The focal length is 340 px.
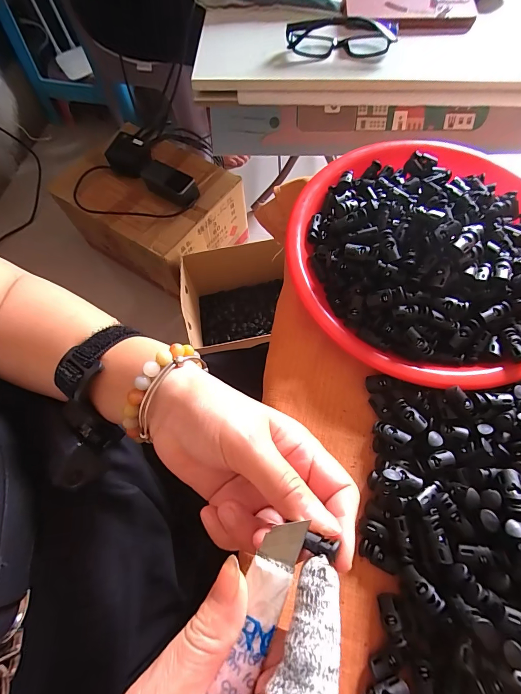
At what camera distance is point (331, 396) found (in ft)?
0.904

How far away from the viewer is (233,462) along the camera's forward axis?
17.0 centimetres

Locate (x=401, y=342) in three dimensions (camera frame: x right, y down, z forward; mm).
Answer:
(112, -3, 265)

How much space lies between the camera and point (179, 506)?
1.024 ft

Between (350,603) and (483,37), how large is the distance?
0.717 meters

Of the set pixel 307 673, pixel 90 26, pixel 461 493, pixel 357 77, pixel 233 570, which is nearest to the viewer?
pixel 307 673

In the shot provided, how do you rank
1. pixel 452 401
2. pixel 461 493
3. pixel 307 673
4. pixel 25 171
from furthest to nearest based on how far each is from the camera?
pixel 25 171
pixel 452 401
pixel 461 493
pixel 307 673

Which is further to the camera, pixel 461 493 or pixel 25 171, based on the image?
pixel 25 171

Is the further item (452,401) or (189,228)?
(189,228)

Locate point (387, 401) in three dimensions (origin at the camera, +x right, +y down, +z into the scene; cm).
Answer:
(10.0, 4.3, 26.3)

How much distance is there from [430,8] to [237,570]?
0.675 m

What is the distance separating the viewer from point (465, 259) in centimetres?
26.2

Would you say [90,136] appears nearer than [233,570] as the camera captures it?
No

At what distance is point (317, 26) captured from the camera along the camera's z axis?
41.8cm

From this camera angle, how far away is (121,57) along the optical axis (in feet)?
2.567

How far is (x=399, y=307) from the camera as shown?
0.855 feet

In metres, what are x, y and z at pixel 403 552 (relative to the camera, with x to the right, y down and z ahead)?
(0.094, 0.134, 0.218)

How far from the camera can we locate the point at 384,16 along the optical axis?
0.448m

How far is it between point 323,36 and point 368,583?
589 mm

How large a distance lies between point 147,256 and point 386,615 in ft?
2.412

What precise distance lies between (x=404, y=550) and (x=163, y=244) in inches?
26.78

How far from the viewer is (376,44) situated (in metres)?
0.422

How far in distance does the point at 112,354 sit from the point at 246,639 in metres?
0.173
